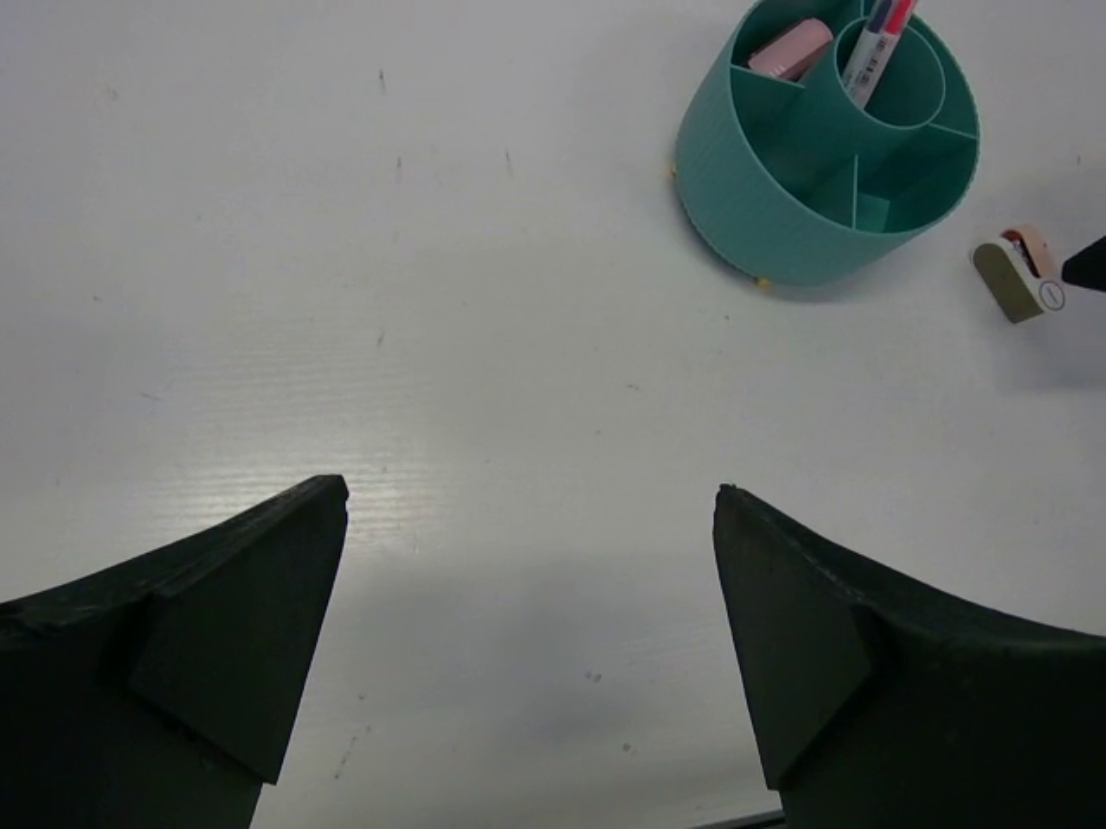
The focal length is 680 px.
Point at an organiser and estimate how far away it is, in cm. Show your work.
Location: (823, 194)
Edges: (678, 143), (978, 143)
Size in the image = 978 - 678 = 300 px
Physical size ≈ 16.0 cm
Depth = focal length * physical size / size in the image = 680 * 16.0 / 300 = 36.3 cm
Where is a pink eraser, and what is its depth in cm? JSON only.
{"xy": [792, 52], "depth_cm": 37.2}
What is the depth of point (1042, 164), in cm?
49.4
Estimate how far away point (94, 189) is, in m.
0.346
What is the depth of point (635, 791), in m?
0.352
